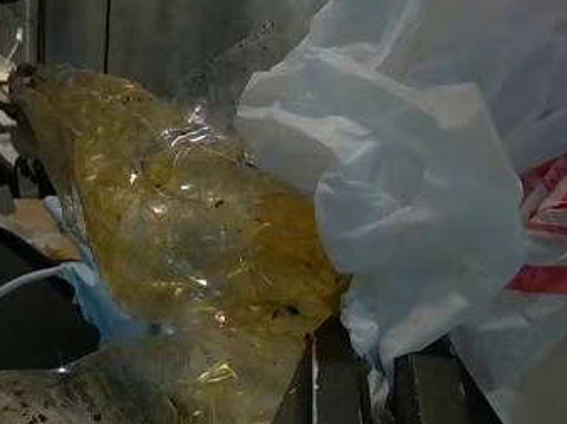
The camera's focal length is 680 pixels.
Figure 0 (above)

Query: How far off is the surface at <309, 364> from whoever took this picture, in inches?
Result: 3.2
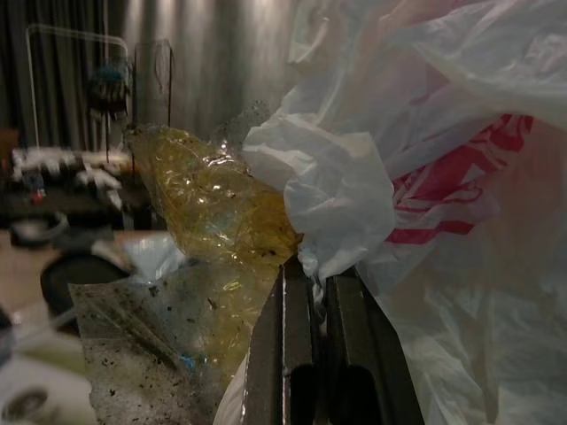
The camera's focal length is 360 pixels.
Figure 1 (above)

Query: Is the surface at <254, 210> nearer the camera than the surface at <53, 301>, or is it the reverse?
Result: surface at <254, 210>
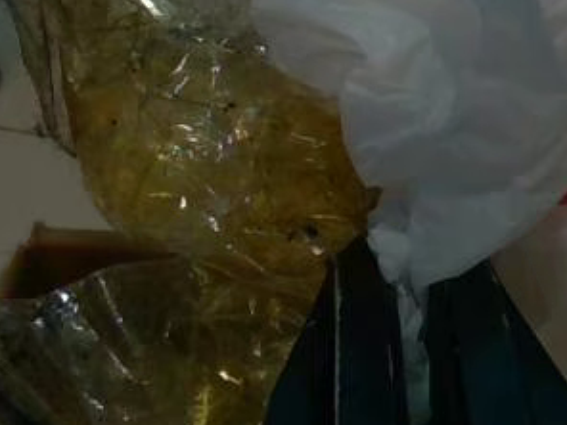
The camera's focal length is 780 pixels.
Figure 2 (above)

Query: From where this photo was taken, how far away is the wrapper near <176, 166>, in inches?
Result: 4.5
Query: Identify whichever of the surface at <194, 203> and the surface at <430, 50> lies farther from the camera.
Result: surface at <194, 203>
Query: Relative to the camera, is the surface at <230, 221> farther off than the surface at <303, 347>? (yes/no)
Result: yes
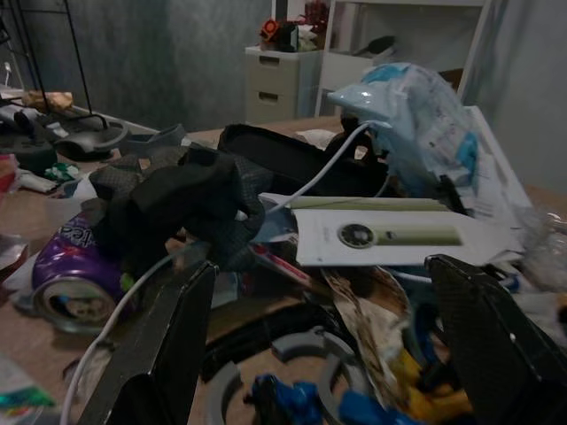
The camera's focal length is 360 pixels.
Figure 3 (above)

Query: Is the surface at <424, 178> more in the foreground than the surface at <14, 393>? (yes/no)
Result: no
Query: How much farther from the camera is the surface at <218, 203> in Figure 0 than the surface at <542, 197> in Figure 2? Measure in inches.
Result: 1.6
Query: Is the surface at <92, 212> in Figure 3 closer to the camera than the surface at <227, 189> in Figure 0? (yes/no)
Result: no
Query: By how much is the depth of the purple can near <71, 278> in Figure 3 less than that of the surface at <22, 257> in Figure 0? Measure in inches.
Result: 6.7
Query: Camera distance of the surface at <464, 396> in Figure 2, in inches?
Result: 2.9
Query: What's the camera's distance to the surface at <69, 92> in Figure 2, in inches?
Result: 4.7
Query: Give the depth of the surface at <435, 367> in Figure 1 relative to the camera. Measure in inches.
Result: 4.3
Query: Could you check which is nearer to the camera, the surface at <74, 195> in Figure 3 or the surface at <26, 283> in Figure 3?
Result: surface at <26, 283> in Figure 3
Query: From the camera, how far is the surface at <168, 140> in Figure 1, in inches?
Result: 5.1
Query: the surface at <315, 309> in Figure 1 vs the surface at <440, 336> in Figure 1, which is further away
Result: surface at <440, 336> in Figure 1
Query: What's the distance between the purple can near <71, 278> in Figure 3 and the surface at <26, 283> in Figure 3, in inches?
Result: 2.0
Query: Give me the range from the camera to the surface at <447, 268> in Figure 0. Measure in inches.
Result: 3.3
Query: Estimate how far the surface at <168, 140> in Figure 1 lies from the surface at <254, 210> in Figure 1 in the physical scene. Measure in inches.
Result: 1.7
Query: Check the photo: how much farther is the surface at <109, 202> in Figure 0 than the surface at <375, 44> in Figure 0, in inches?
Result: 0.9
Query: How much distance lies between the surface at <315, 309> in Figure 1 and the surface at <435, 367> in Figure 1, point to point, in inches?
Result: 2.1
